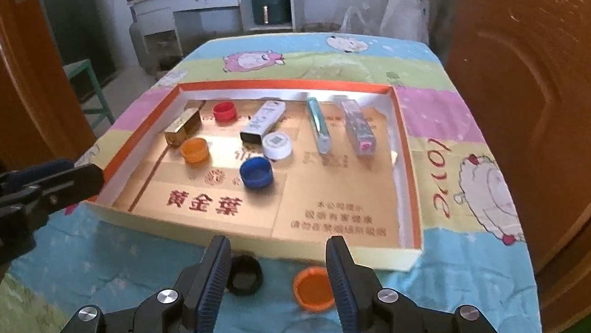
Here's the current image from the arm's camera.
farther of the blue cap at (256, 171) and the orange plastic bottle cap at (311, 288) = blue cap
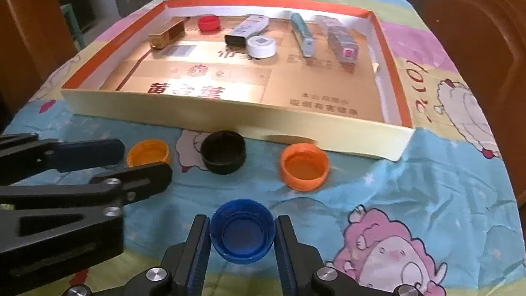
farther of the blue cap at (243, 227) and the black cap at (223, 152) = black cap
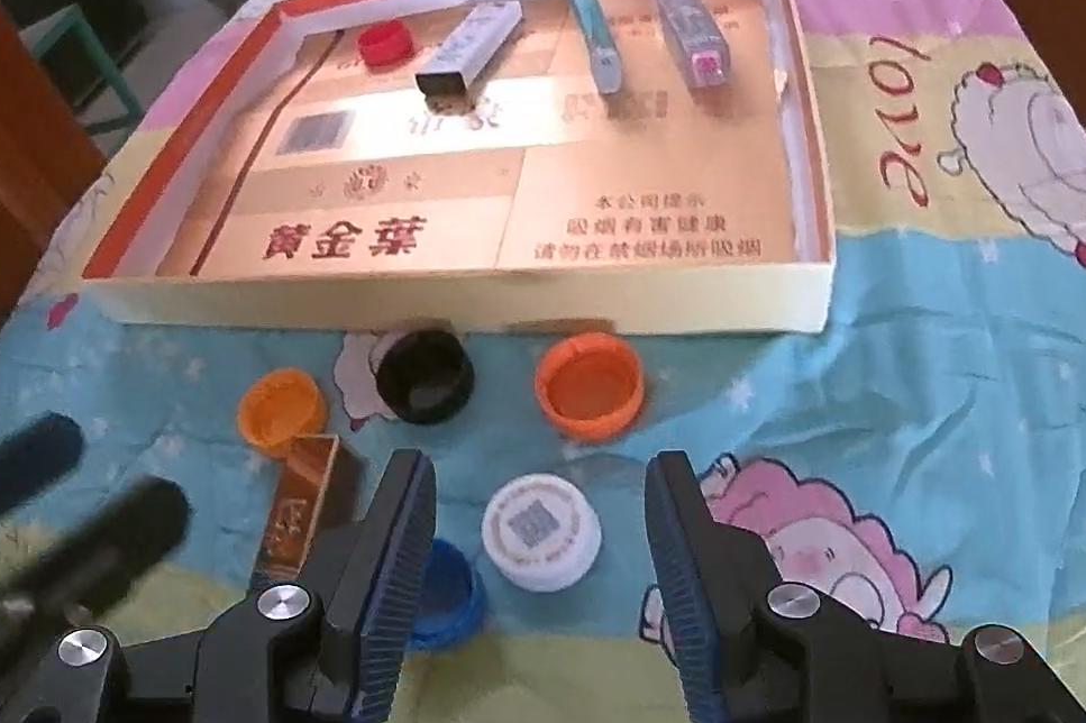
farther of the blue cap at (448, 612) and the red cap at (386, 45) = red cap
